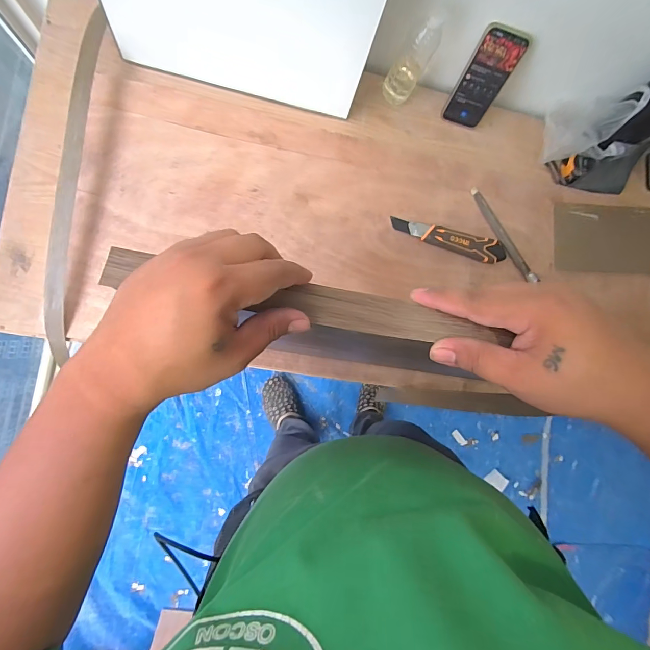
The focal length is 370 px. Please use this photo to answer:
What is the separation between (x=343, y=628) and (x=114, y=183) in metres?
0.690

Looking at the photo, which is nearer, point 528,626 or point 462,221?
point 528,626

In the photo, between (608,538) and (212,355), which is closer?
(212,355)

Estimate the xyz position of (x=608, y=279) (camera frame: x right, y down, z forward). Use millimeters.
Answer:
(603, -97, 788)

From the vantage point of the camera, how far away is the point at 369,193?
70.4 centimetres

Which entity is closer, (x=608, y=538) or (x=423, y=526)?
(x=423, y=526)

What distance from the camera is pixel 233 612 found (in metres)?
0.214

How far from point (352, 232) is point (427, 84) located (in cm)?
34.6

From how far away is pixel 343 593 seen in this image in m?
0.203

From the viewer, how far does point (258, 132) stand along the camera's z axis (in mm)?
666

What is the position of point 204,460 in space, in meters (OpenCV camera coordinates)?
(-0.394, 0.442, 1.211)

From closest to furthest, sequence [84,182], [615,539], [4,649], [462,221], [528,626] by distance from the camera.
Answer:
[528,626] < [4,649] < [84,182] < [462,221] < [615,539]

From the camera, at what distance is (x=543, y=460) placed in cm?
138.7

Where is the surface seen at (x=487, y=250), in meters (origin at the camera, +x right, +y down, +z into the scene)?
(0.309, -0.141, 0.704)

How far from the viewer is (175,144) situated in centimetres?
65.0

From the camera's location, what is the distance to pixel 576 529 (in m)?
1.384

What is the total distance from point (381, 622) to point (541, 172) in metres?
0.855

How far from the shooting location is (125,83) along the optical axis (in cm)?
64.1

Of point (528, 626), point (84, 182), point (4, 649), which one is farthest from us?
point (84, 182)

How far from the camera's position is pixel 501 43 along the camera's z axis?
0.621 metres

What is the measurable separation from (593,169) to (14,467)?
38.45 inches

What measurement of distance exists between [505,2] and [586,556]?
1.716 meters

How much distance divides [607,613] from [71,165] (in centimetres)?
208.1
